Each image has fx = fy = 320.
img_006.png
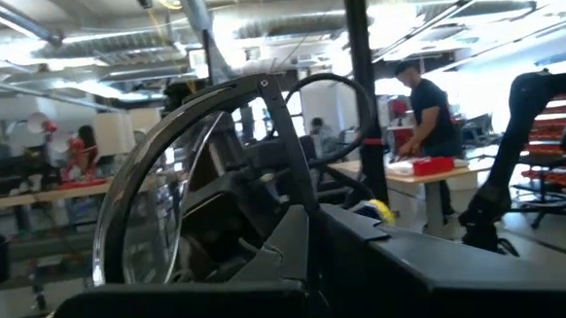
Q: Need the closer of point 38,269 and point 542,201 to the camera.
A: point 38,269
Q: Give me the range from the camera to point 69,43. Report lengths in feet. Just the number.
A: 13.9
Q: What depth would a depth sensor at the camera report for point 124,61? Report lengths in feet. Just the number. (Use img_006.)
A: 16.0
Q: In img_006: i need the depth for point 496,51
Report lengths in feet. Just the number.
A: 14.7
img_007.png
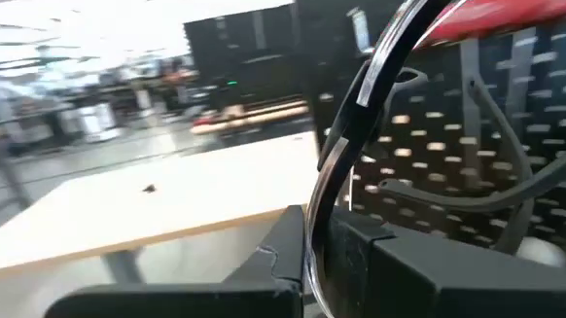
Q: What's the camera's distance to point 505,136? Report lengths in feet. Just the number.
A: 0.7
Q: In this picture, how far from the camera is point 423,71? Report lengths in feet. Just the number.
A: 0.7
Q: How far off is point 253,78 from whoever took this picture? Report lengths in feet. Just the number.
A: 7.8
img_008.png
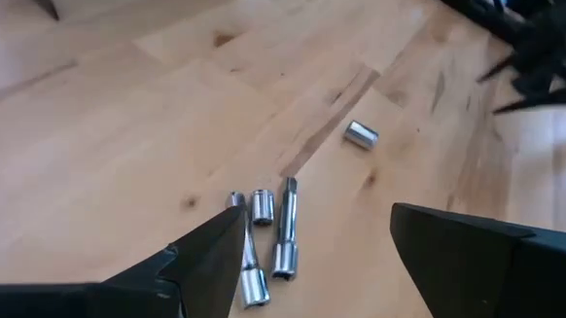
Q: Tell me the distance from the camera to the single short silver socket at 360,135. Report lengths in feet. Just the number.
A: 0.9
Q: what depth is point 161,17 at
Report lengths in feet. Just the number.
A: 1.0
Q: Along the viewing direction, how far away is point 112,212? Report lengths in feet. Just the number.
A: 0.6
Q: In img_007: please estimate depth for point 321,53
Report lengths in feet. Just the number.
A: 0.7
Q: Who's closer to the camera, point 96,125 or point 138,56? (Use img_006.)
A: point 96,125
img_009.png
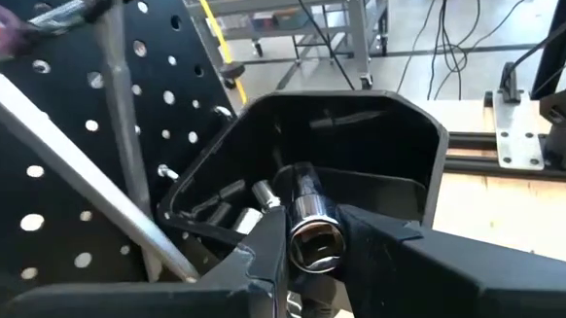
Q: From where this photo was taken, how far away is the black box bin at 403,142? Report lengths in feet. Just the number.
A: 0.6
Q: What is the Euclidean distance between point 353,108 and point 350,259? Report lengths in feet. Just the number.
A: 0.4
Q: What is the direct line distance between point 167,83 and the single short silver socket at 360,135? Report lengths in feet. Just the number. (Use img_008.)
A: 0.5
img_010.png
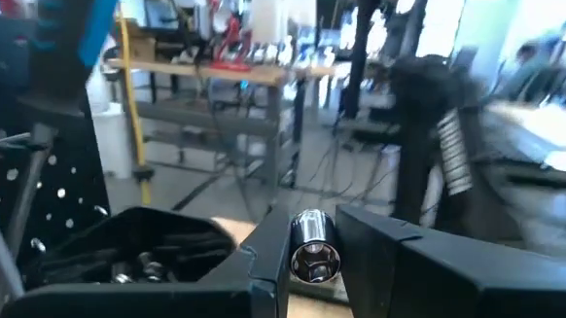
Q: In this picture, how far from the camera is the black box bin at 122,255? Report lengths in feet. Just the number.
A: 0.8
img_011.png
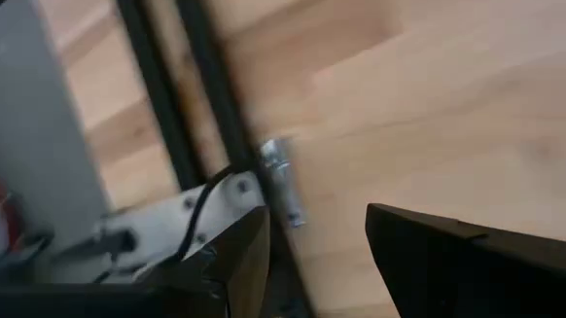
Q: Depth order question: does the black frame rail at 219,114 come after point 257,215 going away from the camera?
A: yes
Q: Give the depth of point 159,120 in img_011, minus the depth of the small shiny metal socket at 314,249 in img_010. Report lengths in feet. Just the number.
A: 0.6
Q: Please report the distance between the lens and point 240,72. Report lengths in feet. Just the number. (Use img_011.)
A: 0.8
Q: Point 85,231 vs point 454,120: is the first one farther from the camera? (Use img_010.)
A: no
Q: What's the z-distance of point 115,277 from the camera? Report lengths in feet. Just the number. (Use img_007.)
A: 4.0
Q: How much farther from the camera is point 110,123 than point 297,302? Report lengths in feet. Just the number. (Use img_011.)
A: 0.2
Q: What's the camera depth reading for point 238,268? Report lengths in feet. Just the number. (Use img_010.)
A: 0.2
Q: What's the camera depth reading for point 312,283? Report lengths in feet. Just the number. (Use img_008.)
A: 0.6
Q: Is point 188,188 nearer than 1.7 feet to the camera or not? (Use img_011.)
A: yes
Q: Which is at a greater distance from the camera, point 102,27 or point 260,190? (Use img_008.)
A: point 102,27
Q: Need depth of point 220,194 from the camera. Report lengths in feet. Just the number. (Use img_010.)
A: 8.4
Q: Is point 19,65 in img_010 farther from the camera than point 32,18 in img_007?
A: no
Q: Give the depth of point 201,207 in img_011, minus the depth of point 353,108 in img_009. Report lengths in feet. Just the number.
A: 0.2
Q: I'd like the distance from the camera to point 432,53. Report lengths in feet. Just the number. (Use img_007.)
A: 0.7
